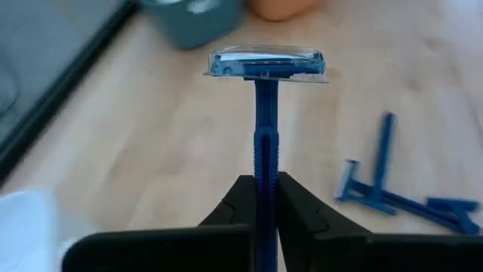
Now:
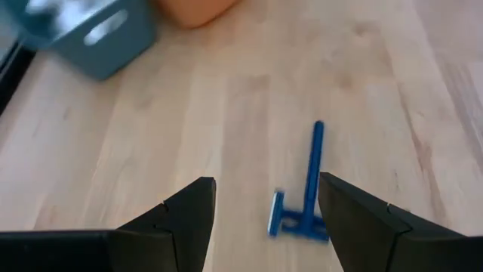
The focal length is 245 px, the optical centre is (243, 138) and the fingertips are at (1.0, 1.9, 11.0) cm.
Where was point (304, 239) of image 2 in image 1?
[370, 208]
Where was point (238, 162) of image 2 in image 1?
[309, 135]
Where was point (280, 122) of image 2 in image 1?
[351, 108]
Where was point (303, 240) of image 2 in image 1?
[369, 209]
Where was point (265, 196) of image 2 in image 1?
[334, 166]
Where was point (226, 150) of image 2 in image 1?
[299, 125]
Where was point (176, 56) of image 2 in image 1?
[256, 41]
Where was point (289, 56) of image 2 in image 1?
[361, 57]
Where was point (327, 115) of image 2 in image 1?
[395, 109]
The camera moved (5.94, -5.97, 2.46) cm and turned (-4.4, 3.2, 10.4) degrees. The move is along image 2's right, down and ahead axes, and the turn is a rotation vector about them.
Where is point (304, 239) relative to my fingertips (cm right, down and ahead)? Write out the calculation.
Same point in image 1: (370, 208)
Lens distortion: small
With the camera's turn undone = (370, 208) rotated by (4.4, -3.2, -10.4) degrees = (360, 165)
Disparity in y = 165 - 239 = -74 px
Pixels from centre = 165 - 138 = 27 px
Depth = (focal length * move down - pixels from centre * move ahead) / disparity = (245 * (-5.97) - 27 * 2.46) / (-74) = (-1462.65 - 66.42) / (-74) = -1529.07 / (-74) = 20.7 cm
Right of the camera = (x - centre x) * depth / focal length = (304 - 243) * 20.7 / 245 = 5.2 cm
Down from the camera = (y - centre y) * depth / focal length = (239 - 138) * 20.7 / 245 = 8.5 cm
Offset = (right, down, depth) - fingertips = (5.2, 8.5, 20.7) - (1.0, 1.9, 11.0) = (4.2, 6.6, 9.7) cm
Between the fingers? no
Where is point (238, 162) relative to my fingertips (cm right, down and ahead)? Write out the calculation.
Same point in image 1: (309, 135)
Lens distortion: small
With the camera's turn undone = (309, 135) rotated by (4.4, -3.2, -10.4) degrees = (292, 106)
Disparity in y = 106 - 162 = -56 px
Pixels from centre = 106 - 138 = -32 px
Depth = (focal length * move down - pixels from centre * move ahead) / disparity = (245 * (-5.97) - (-32) * 2.46) / (-56) = (-1462.65 - (-78.72)) / (-56) = -1383.93 / (-56) = 24.7 cm
Right of the camera = (x - centre x) * depth / focal length = (238 - 243) * 24.7 / 245 = -0.5 cm
Down from the camera = (y - centre y) * depth / focal length = (162 - 138) * 24.7 / 245 = 2.4 cm
Offset = (right, down, depth) - fingertips = (-0.5, 2.4, 24.7) - (1.0, 1.9, 11.0) = (-1.5, 0.5, 13.7) cm
Between the fingers? no
